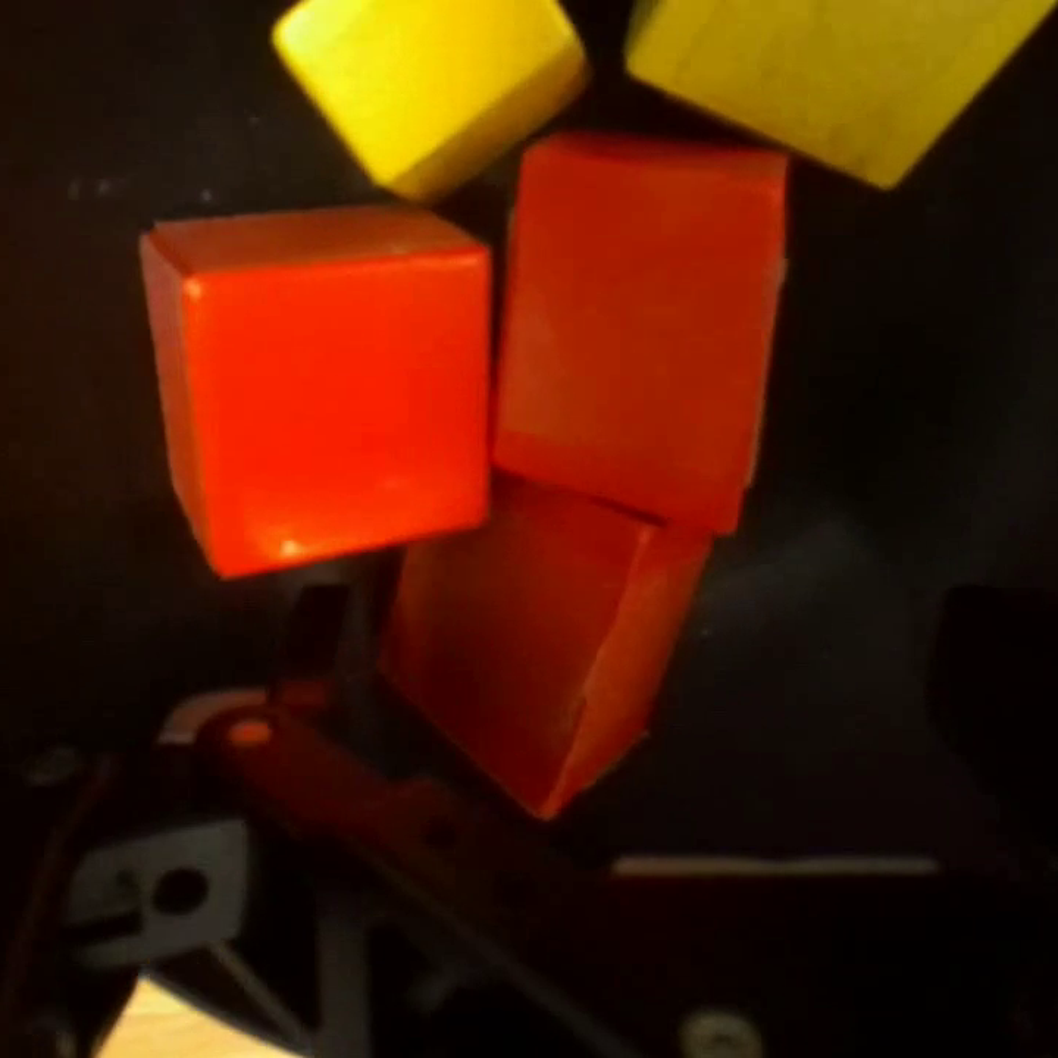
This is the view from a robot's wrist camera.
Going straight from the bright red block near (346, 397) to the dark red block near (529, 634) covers 4 centimetres.
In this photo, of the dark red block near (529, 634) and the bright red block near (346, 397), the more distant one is the dark red block.
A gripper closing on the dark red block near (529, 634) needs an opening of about 4 centimetres.
